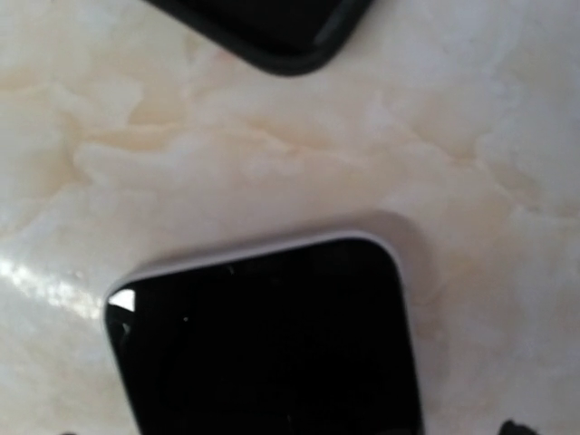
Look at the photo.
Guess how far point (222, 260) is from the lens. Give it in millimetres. 105 mm.
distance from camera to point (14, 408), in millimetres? 116 mm.
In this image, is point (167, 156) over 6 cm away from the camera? Yep.
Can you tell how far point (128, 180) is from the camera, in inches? 4.3 in.
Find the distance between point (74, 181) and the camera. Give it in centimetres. 10.8 cm.
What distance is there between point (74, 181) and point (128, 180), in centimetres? 1.4 cm.
